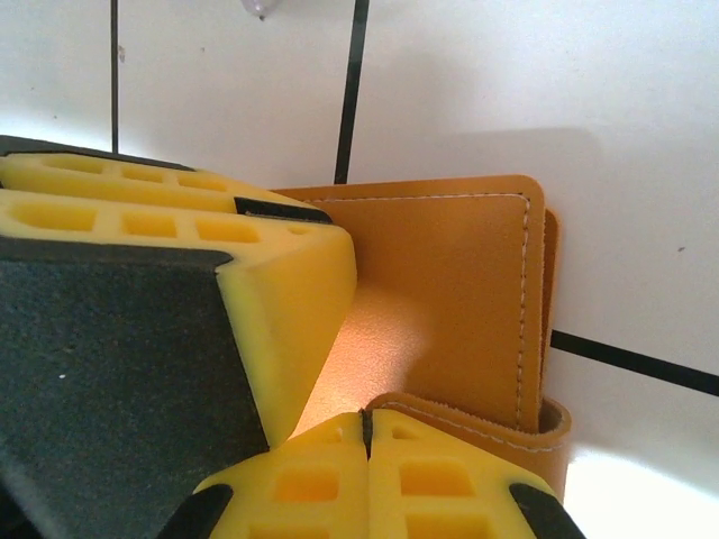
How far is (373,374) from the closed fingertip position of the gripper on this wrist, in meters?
0.016

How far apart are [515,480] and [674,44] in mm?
79

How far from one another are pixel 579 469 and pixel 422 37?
0.103 m

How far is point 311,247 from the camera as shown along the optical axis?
0.249 ft

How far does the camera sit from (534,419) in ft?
0.273

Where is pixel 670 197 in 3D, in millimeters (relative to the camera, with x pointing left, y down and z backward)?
(-58, -14, -82)

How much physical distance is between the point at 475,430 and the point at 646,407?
36mm

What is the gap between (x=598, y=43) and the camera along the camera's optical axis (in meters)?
0.084

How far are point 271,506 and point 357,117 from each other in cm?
8.9

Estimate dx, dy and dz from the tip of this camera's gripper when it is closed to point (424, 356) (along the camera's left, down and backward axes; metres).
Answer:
(-0.012, -0.017, -0.002)

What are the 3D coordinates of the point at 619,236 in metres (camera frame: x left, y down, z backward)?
(-0.051, -0.007, -0.087)

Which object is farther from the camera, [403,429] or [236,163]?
[236,163]

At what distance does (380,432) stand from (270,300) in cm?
3.3

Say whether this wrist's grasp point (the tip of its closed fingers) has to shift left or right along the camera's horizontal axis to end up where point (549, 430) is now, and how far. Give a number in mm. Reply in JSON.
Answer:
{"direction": "right", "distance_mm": 35}

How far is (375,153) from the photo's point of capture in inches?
4.35

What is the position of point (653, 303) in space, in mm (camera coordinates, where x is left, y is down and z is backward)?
(-57, 6, -86)

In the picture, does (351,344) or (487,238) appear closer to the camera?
(487,238)

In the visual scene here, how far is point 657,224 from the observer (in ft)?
0.274

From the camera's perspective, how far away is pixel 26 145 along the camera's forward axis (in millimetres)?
87

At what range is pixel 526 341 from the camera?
8.2cm

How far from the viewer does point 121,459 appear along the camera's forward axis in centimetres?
6.2

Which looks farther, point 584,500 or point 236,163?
point 236,163

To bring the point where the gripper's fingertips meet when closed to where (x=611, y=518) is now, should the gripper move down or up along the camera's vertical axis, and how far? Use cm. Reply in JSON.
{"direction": "down", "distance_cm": 1.9}

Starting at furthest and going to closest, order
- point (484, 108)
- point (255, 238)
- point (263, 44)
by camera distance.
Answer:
1. point (263, 44)
2. point (484, 108)
3. point (255, 238)

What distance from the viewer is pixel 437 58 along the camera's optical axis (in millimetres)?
99

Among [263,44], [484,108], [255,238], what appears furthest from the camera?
[263,44]

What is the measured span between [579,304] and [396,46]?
0.072 meters
